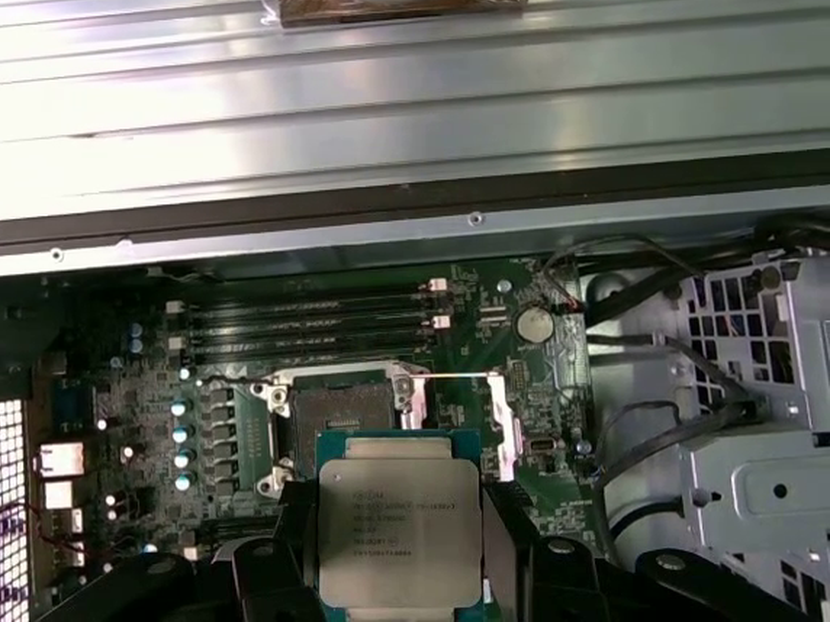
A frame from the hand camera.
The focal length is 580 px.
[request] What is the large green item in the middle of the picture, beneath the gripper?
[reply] It is a computer motherboard.
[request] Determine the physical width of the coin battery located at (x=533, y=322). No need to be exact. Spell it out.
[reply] two centimetres
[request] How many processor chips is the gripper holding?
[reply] Just one
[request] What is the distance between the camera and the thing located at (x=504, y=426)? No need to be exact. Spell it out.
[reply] thirty-two centimetres
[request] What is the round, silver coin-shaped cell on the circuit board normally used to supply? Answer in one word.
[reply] Power
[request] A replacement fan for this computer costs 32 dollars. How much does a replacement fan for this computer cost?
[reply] A replacement fan costs 32 dollars.
